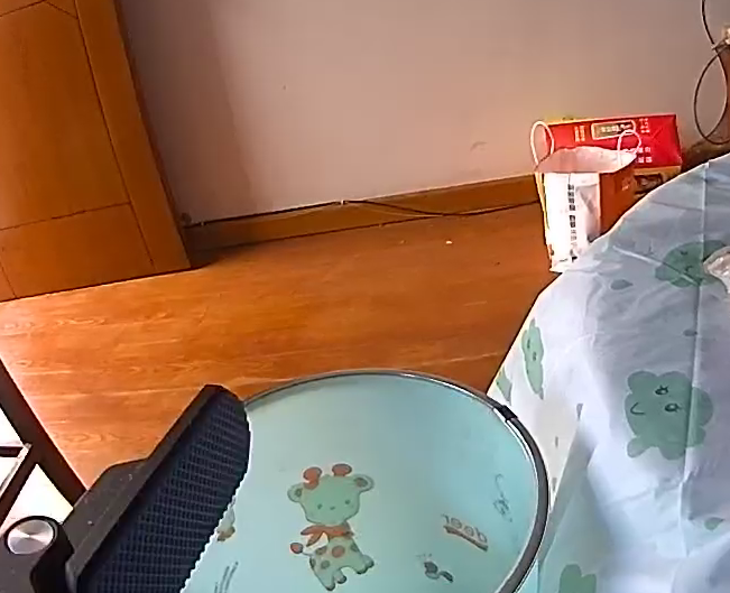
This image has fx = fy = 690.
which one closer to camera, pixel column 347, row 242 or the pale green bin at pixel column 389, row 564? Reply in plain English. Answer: The pale green bin at pixel column 389, row 564 is in front.
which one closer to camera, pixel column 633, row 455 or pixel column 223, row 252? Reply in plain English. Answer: Pixel column 633, row 455 is in front.
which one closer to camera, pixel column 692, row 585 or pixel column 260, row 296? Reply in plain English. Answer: Pixel column 692, row 585 is in front.
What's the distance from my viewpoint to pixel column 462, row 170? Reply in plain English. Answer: I'd say 1.89 m.
